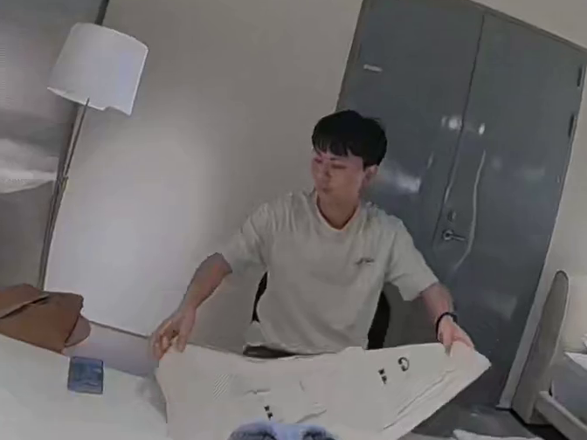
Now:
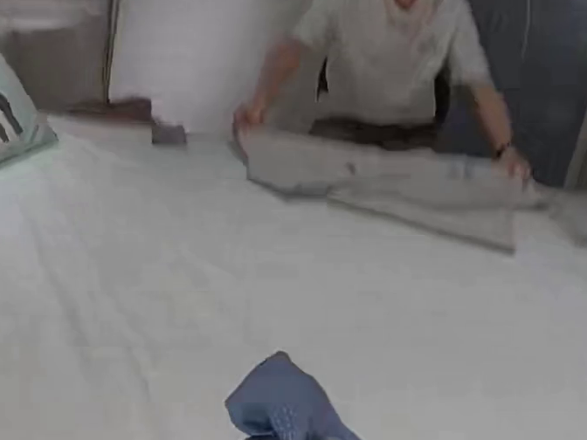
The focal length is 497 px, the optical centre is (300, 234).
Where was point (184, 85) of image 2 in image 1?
[123, 278]
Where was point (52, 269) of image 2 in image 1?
out of view
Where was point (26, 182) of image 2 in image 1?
out of view
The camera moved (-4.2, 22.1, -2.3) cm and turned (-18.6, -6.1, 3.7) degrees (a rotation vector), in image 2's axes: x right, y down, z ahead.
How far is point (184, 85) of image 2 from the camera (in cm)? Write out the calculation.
Match in image 1: (123, 278)
Lens distortion: too large to triangulate
Estimated depth ≈ 263.1 cm
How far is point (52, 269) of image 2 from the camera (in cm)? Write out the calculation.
Match in image 1: out of view, so can't triangulate
Estimated depth ≈ 56.2 cm
